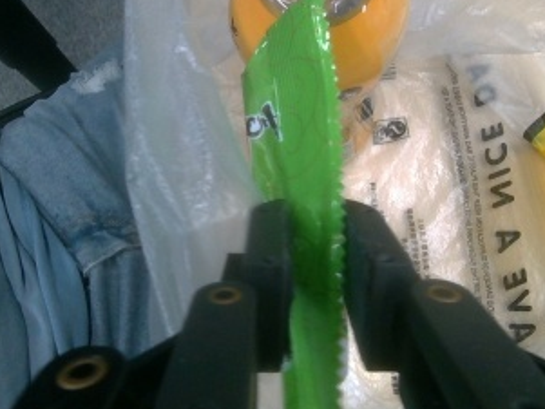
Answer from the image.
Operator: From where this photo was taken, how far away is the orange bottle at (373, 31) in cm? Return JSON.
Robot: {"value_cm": 11.6}
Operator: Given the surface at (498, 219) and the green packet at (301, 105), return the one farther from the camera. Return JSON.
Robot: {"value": "surface at (498, 219)"}
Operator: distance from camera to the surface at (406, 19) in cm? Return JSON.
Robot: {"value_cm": 12.5}
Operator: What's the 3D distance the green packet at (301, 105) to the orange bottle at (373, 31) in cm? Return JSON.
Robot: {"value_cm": 4.8}
